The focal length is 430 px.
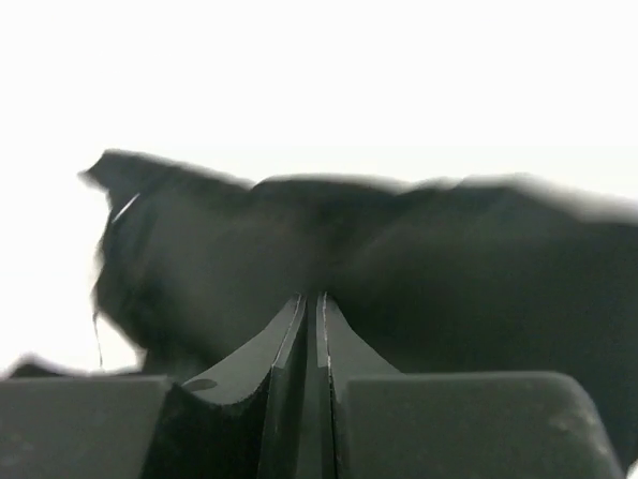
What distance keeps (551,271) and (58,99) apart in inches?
20.73

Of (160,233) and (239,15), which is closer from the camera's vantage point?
(239,15)

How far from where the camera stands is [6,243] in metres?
0.571

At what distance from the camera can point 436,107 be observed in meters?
0.176

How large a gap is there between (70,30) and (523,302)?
0.455 m

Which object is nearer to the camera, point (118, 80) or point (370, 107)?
point (370, 107)

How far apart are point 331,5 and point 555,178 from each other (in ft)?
0.412

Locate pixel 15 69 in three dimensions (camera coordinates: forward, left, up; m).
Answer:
(0.527, 0.373, 0.209)

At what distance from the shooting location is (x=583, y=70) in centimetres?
13.7

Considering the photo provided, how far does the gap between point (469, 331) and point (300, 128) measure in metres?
0.136

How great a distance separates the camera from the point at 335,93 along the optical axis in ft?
0.690

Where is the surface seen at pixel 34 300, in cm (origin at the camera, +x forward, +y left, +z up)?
(61.7, 41.3, -8.9)

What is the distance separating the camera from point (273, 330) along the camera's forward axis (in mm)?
105

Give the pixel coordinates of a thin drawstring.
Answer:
(95, 330)

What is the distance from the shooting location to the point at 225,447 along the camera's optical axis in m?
0.044

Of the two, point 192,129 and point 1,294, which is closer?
point 192,129

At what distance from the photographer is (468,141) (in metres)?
0.171

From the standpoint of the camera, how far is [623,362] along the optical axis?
150 millimetres
